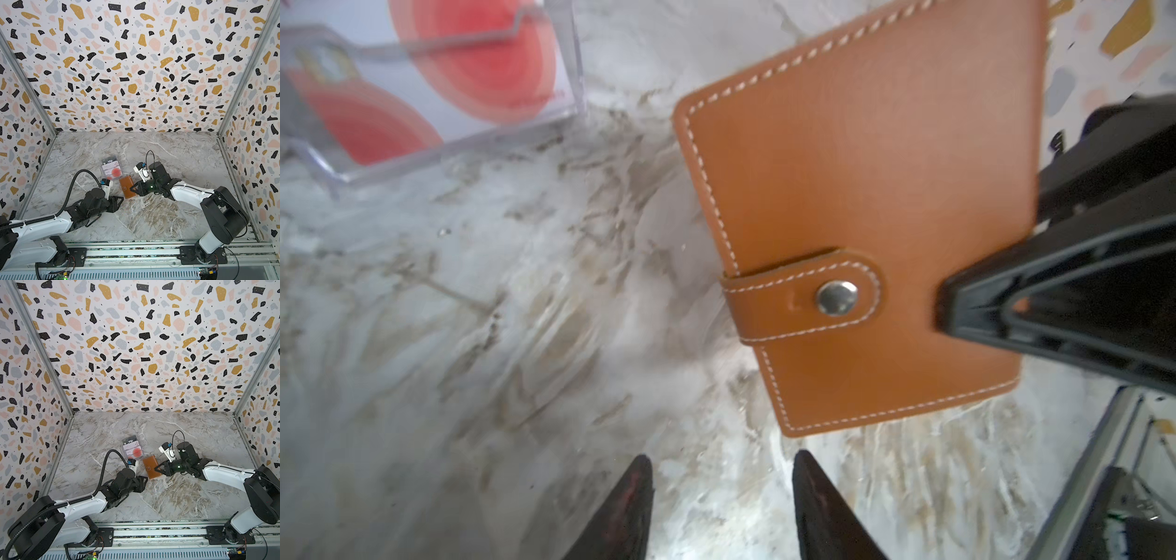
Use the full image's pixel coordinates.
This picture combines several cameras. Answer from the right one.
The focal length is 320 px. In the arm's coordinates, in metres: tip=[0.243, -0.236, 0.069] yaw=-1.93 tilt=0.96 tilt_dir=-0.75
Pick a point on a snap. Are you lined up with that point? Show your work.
Snap: pixel (838, 297)
Spot straight below the gripper: (660, 464)
Error right in the picture ≈ 0.012 m
Error up in the picture ≈ 0.041 m
Picture right, in the arm's axes = (cos(yaw), sin(yaw)) = (cos(-1.93), sin(-1.93)) = (-0.352, -0.936)
Picture up, in the arm's axes = (-sin(yaw), cos(yaw)) = (0.936, -0.352)
Move = error right * picture right + error up * picture up = 0.012 * (-0.352, -0.936) + 0.041 * (0.936, -0.352) = (0.034, -0.026) m
Target = tip + move = (0.243, -0.236) + (0.034, -0.026) = (0.277, -0.262) m
Length of the move = sqrt(0.034^2 + (-0.026)^2) = 0.043 m
Lined up (within 0.02 m)? 0.043 >= 0.02, so no
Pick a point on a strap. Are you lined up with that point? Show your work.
Strap: pixel (764, 300)
Spot straight below the gripper: (660, 464)
Error right in the picture ≈ -0.002 m
Error up in the picture ≈ 0.042 m
Picture right, in the arm's axes = (cos(yaw), sin(yaw)) = (cos(-1.93), sin(-1.93)) = (-0.352, -0.936)
Picture up, in the arm's axes = (-sin(yaw), cos(yaw)) = (0.936, -0.352)
Move = error right * picture right + error up * picture up = -0.002 * (-0.352, -0.936) + 0.042 * (0.936, -0.352) = (0.040, -0.013) m
Target = tip + move = (0.243, -0.236) + (0.040, -0.013) = (0.283, -0.249) m
Length of the move = sqrt(0.040^2 + (-0.013)^2) = 0.042 m
Lined up (within 0.02 m)? 0.042 >= 0.02, so no
